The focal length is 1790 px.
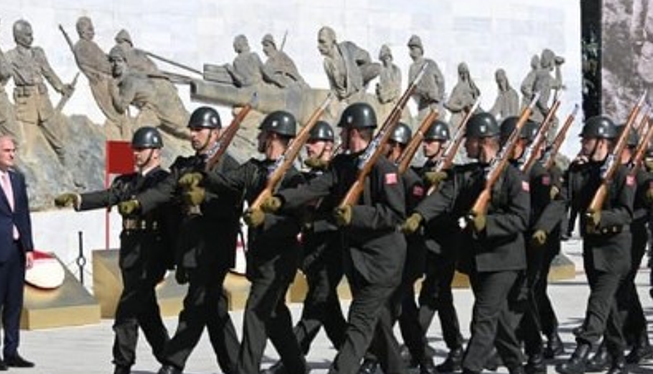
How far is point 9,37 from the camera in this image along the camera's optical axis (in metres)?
20.4

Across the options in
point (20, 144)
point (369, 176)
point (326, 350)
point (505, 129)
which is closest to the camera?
point (369, 176)

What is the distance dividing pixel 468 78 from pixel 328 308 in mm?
15982

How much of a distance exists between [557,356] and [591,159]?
6.15 ft

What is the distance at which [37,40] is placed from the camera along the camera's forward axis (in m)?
20.7

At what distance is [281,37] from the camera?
23.8m

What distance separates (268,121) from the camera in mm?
9905

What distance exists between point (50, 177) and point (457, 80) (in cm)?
771

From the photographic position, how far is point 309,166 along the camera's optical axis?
961cm

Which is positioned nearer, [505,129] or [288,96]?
[505,129]

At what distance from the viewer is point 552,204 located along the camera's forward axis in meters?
10.7

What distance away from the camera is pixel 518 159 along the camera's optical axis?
11.1 meters

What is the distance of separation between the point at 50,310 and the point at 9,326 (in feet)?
11.2

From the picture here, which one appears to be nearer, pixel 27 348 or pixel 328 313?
pixel 328 313

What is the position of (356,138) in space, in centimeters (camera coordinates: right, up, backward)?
(16, 26, -948)

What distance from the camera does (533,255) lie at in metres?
10.9

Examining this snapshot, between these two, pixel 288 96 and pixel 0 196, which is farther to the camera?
pixel 288 96

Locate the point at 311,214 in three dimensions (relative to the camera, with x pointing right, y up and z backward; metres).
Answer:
(-0.08, -0.15, -9.72)

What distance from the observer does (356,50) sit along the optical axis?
2461cm

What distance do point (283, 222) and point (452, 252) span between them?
1.90m

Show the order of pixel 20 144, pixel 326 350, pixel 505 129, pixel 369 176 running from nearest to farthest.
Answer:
1. pixel 369 176
2. pixel 505 129
3. pixel 326 350
4. pixel 20 144

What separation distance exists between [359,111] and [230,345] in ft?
5.17

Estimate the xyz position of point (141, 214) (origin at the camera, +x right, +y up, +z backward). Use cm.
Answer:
(-106, -16, -1015)
